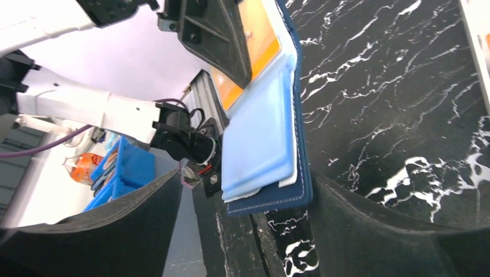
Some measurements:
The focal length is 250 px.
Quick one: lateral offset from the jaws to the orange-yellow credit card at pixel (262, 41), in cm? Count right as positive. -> 2.0
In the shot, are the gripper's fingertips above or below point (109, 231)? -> above
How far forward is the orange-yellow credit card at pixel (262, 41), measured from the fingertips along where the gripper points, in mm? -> 71
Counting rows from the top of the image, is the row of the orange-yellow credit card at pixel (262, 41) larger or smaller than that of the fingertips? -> smaller
